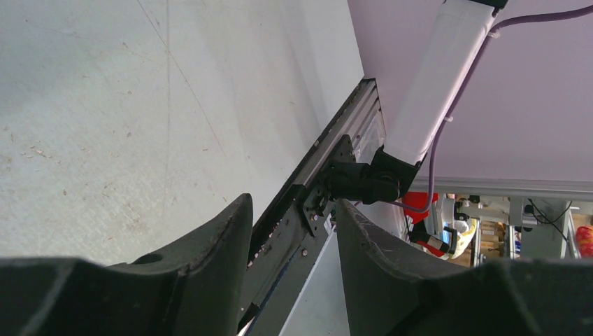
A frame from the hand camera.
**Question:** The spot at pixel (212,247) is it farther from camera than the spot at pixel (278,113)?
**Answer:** no

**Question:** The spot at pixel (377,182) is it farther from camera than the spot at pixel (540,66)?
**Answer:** no

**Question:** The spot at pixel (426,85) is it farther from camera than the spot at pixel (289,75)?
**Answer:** no

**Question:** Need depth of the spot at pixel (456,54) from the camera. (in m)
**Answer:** 0.340

